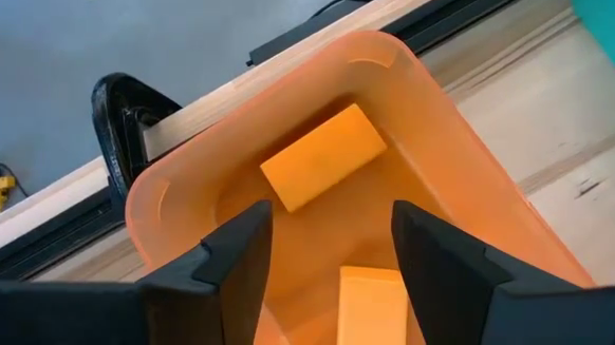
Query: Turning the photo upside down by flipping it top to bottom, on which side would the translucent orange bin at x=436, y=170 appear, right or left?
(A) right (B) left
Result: (A) right
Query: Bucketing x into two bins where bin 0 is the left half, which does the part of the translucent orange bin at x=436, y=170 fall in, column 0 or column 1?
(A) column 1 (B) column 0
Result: (A) column 1
